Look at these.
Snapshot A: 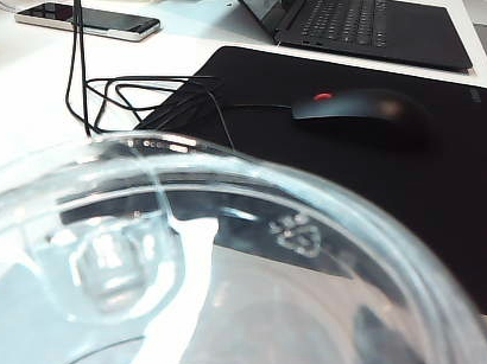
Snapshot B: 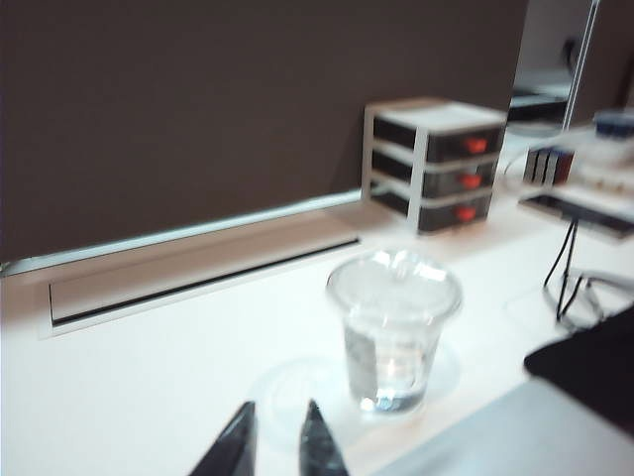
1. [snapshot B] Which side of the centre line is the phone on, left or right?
Right
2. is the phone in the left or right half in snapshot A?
Left
